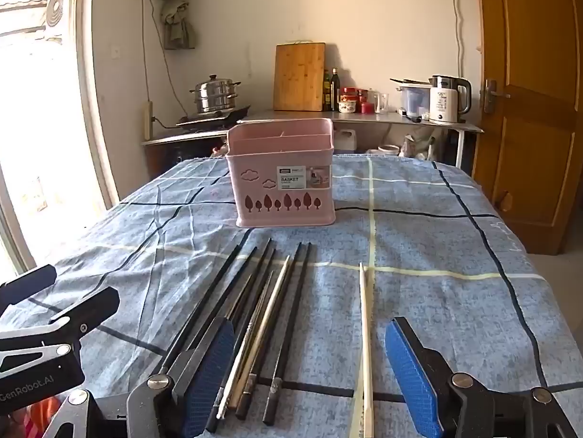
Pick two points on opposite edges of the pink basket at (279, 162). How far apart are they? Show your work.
Physical size ≈ 13.8 cm
Edge pixels: (230, 174), (330, 171)
Apparent size = √((330 − 230)² + (174 − 171)²) = 100 px
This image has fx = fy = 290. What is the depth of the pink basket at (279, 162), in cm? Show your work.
Depth = focal length × physical size ÷ apparent size = 290 × 13.8 ÷ 100 = 40.0 cm
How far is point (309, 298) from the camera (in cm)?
29.1
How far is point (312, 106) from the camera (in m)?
1.59
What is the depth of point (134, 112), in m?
1.35
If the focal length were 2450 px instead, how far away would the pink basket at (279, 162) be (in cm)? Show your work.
Depth = focal length × physical size ÷ apparent size = 2450 × 13.8 ÷ 100 = 338.1 cm
